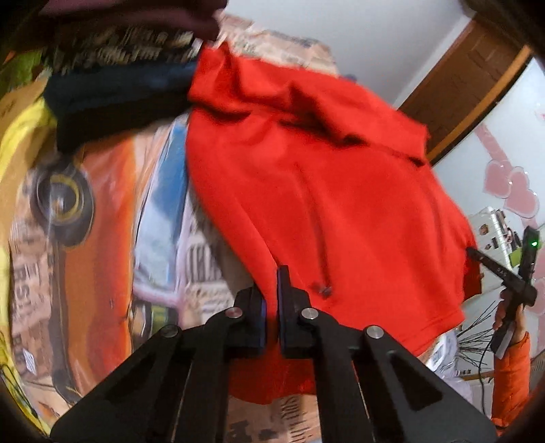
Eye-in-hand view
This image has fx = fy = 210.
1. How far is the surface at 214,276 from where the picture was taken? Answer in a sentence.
The surface at 214,276 has a depth from the camera of 15 cm.
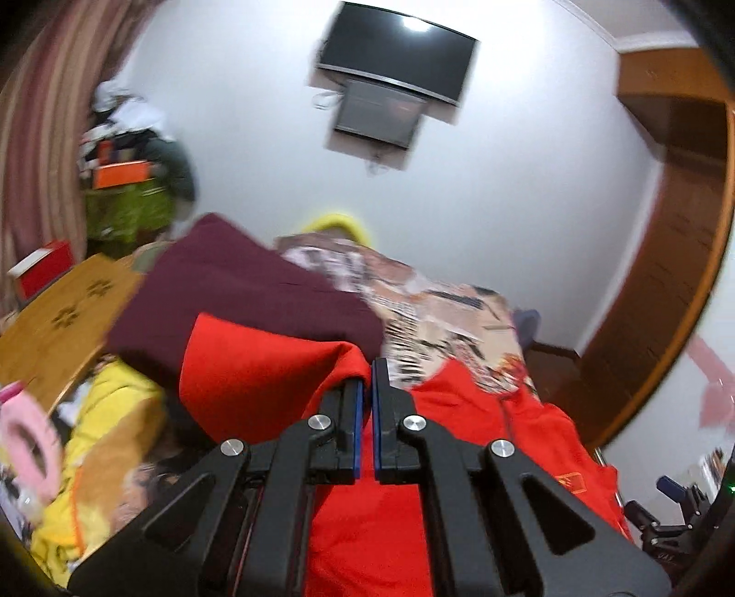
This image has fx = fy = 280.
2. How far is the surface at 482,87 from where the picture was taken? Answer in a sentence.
The surface at 482,87 has a depth from the camera of 106 cm.
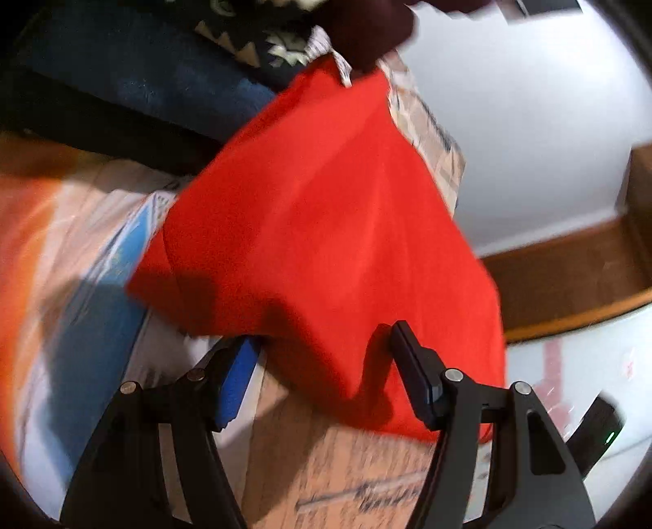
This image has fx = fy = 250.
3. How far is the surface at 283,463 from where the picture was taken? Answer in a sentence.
The surface at 283,463 has a depth from the camera of 9 cm.
